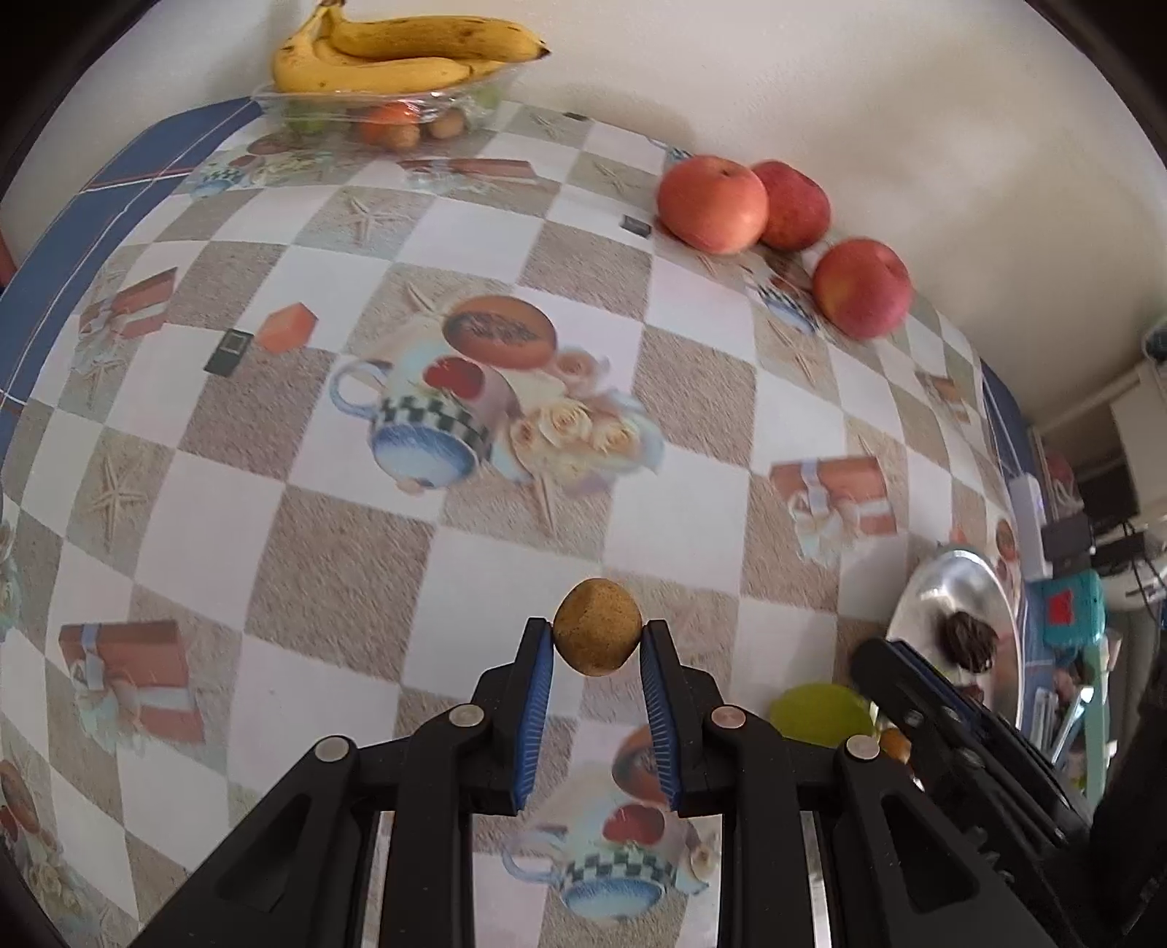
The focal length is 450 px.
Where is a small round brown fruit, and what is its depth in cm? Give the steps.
Location: (599, 636)
Edges: (568, 664), (626, 590)
Apparent span = sqrt((626 - 568)^2 + (664 - 590)^2) = 94 px
Physical span: about 2.5 cm
Distance = focal length * physical span / apparent span = 450 * 2.5 / 94 = 12.0 cm
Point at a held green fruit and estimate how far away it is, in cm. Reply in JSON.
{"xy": [817, 715], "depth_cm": 15.7}
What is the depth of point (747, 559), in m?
0.20
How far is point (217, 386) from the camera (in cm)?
14.4
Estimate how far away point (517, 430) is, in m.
0.18
